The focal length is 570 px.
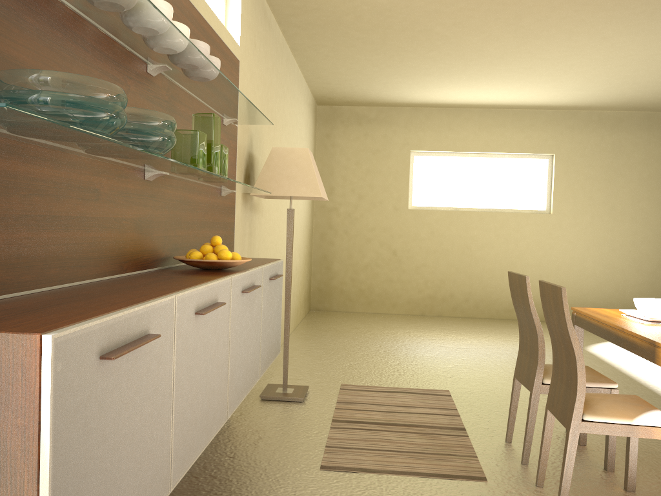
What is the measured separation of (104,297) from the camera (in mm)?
1482

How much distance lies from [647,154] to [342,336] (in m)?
5.07

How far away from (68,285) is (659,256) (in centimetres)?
829

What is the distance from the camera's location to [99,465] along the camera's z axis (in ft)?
3.91

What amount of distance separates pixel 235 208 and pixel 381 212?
4.72 m

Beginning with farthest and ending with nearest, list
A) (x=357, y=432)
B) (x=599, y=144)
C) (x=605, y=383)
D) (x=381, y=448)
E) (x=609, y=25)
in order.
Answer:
(x=599, y=144) > (x=609, y=25) > (x=357, y=432) > (x=381, y=448) > (x=605, y=383)

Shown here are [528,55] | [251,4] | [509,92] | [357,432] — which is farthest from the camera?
[509,92]

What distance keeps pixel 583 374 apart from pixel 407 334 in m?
4.33

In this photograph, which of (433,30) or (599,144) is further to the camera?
(599,144)

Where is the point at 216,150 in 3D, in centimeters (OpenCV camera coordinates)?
(-48, -41, 241)

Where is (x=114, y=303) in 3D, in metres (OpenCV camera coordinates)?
(-0.52, 0.13, 1.39)

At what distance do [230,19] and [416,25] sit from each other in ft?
6.18

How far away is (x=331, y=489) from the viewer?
2.71 meters

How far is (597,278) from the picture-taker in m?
8.08

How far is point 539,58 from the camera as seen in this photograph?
5.72 m

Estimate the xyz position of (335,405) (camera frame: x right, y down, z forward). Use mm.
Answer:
(38, 1093, 3981)

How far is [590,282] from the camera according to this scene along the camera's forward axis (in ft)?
26.5

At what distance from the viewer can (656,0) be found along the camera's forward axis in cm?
424

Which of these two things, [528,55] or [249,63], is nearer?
[249,63]

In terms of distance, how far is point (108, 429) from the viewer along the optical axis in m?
1.22

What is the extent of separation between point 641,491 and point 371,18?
12.7 feet

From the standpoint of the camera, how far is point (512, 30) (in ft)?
16.2

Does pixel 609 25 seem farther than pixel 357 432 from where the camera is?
Yes
